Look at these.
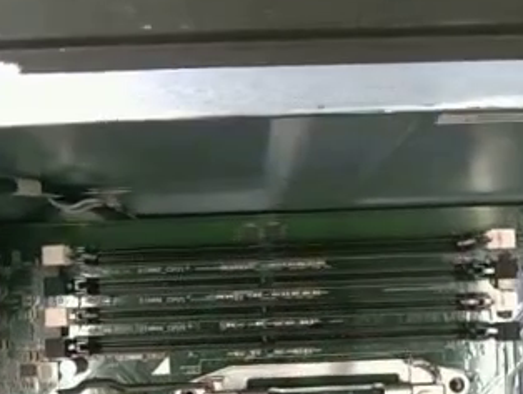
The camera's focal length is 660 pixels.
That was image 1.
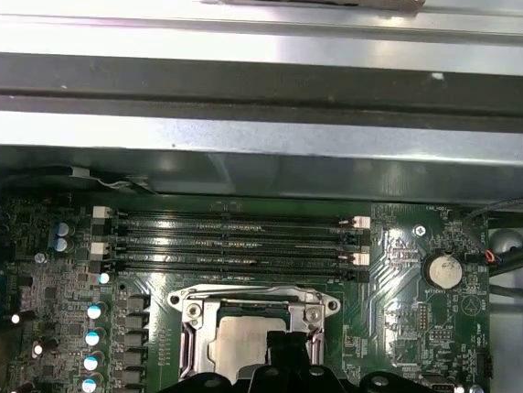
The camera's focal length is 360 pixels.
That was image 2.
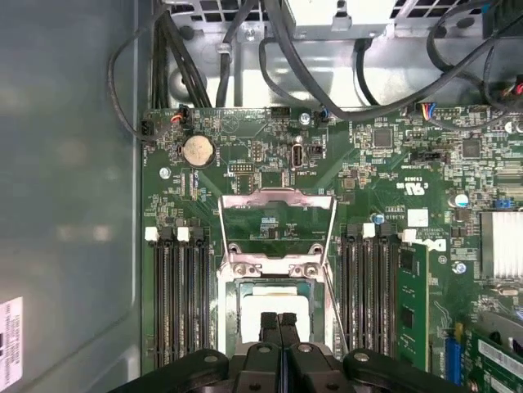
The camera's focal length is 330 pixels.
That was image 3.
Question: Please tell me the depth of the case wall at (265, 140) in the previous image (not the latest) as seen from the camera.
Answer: 7.3 cm.

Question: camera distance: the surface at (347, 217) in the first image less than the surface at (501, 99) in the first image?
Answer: No.

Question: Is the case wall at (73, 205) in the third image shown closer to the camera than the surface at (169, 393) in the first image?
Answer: Yes.

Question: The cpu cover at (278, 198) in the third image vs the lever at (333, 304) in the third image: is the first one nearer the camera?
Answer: Yes.

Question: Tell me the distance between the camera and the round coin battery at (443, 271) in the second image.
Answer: 21.1 cm.

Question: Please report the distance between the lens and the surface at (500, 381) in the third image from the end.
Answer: 22.8 cm.

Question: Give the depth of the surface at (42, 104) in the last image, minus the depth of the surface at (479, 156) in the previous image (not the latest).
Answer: 4.9 cm.

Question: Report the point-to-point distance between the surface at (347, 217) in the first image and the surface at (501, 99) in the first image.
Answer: 14.5 cm.

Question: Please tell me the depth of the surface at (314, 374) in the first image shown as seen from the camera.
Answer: 22.5 cm.

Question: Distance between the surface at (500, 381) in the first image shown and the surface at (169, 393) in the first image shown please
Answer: 11.7 cm.

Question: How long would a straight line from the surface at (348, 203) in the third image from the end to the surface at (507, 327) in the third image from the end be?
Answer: 6.6 cm.

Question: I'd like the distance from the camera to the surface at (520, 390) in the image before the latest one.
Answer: 22.2 cm.

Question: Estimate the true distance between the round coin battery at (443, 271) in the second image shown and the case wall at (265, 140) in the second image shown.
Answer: 18.3 cm.

